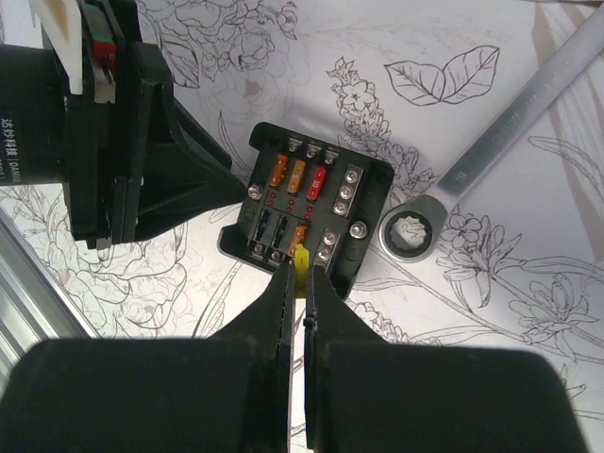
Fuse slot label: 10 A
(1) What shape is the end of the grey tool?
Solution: It is a round ring with a hole in the middle.
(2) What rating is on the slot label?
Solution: 10 A
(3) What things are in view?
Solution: A fuse block with fuses, a grey ring-ended tool, black grippers and a flower-patterned surface.
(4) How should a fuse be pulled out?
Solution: Make sure the power is off, then grip the fuse by its body and pull it straight out.
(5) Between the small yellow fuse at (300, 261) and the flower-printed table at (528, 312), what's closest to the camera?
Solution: The small yellow fuse.
